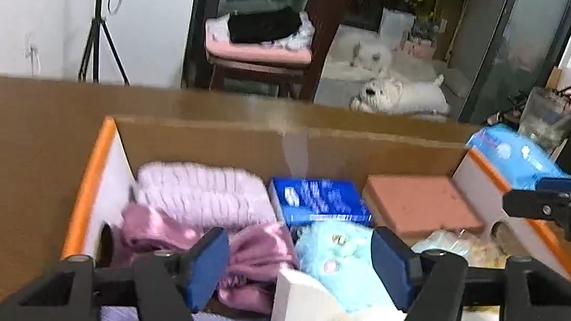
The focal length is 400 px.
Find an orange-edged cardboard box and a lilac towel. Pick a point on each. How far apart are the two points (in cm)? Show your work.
Orange-edged cardboard box: pixel (103, 167), depth: about 22.2 cm
Lilac towel: pixel (198, 193), depth: about 26.4 cm
Offset in the image plane: about 5.5 cm
Depth offset = 26.4 - 22.2 = 4.2 cm
Distance = sqrt(offset in the image plane^2 + depth offset^2) = sqrt(5.5^2 + 4.2^2) = 6.9 cm
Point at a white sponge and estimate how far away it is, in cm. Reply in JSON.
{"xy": [303, 309], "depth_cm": 19.9}
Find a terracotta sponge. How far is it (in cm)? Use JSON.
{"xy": [419, 203], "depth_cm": 32.9}
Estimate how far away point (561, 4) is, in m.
2.032
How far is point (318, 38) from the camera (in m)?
1.461
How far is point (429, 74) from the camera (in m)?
3.078
